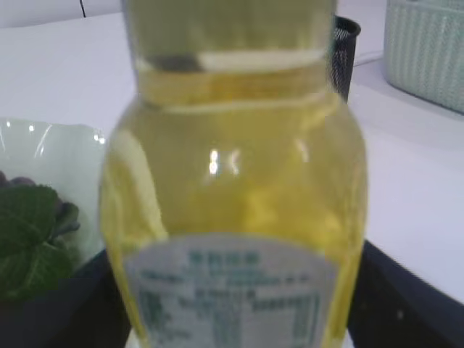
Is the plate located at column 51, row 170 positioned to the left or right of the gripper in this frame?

I'm going with left.

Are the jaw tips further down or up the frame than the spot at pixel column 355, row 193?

In the frame, the jaw tips appear further down.

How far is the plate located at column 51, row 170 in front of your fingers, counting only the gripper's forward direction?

12.1 centimetres along the approach axis.

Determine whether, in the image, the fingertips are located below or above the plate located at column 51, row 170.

In the image, the fingertips are below the plate located at column 51, row 170.

